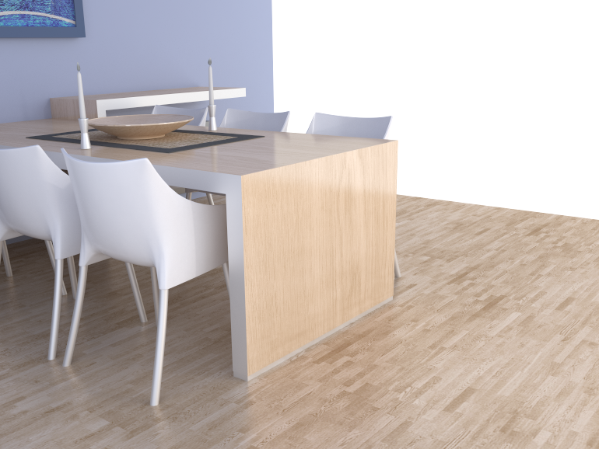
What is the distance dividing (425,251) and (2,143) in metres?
2.25

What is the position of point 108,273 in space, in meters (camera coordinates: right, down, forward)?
(-0.99, 0.25, 3.54)

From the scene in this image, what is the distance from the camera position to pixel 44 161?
2433 millimetres

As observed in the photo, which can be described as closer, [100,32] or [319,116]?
[319,116]

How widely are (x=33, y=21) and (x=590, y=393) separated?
347 centimetres

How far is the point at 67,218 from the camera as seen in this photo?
2533 millimetres

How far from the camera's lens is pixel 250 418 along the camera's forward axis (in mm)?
2114

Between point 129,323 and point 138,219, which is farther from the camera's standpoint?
point 129,323

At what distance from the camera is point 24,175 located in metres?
2.46

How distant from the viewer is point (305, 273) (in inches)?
99.9

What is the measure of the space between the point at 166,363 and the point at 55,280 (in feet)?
1.71

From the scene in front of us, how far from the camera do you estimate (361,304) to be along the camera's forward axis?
290cm

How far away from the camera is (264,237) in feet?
7.59

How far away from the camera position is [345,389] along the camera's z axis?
2296mm

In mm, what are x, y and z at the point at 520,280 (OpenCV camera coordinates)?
(1062, 273, 3369)

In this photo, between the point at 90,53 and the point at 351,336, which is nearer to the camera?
the point at 351,336

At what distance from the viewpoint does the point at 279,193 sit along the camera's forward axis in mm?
2349

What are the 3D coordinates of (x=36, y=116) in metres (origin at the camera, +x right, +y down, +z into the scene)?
(-1.59, -0.65, 4.14)

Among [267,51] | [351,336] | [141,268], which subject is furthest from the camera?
[267,51]

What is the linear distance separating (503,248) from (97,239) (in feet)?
7.98

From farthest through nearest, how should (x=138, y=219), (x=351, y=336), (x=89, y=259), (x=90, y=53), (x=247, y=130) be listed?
(x=90, y=53) > (x=247, y=130) > (x=351, y=336) > (x=89, y=259) > (x=138, y=219)

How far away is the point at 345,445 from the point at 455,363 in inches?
27.0

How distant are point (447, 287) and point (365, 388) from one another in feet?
3.65
